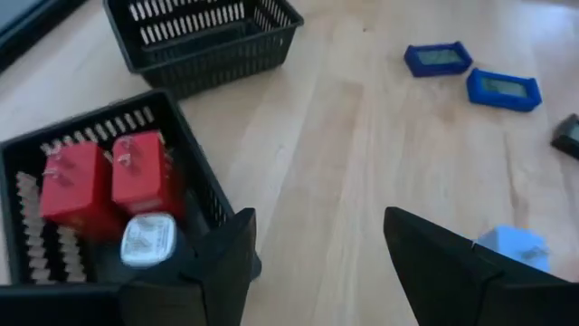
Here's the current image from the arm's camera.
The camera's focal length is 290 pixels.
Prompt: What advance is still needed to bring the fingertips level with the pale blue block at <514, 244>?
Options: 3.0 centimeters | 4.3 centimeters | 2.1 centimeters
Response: 4.3 centimeters

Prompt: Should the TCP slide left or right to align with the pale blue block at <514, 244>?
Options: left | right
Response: right

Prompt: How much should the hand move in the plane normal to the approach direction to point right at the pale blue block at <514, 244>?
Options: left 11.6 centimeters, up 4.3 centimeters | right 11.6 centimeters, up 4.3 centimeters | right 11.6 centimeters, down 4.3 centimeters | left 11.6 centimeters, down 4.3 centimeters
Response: right 11.6 centimeters, down 4.3 centimeters

